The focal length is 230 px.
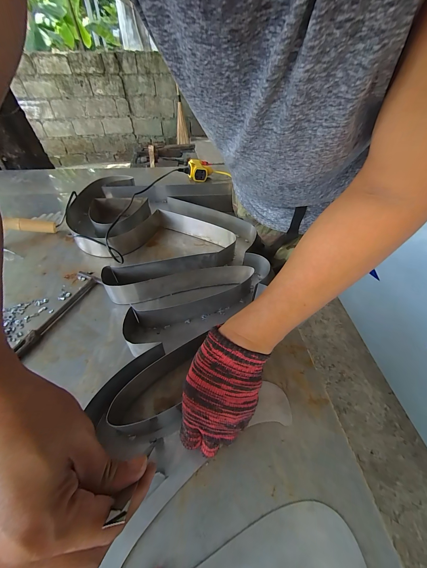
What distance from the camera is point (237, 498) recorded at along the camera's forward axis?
0.825 ft

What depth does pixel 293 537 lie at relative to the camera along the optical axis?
0.23 meters

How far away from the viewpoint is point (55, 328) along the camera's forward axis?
39.1cm

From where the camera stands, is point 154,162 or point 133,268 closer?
point 133,268

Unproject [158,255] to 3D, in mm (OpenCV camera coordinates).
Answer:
(-127, -66, 525)

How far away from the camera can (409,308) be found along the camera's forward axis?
1.47m

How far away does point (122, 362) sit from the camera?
35.5 centimetres

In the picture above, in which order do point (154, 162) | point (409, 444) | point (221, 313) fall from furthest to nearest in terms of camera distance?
1. point (154, 162)
2. point (409, 444)
3. point (221, 313)

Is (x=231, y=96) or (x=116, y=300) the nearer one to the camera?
(x=231, y=96)

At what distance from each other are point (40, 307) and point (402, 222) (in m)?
0.55

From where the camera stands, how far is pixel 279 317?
0.829 ft

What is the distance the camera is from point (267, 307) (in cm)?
25.8

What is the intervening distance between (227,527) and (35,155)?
2040 mm

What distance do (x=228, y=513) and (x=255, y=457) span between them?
0.06 meters

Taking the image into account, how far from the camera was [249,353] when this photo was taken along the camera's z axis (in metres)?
0.26

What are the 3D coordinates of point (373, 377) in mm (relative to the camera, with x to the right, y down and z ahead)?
(768, 449, 1097)

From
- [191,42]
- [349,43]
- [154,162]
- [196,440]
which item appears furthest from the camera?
[154,162]

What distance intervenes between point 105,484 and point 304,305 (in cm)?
22.8

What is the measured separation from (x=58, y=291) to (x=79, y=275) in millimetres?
47

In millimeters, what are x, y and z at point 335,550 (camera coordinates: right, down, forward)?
(120, 264, 226)

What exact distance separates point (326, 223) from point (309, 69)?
0.448 ft

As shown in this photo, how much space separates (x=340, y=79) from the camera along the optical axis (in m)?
0.17

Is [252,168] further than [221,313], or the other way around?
[221,313]
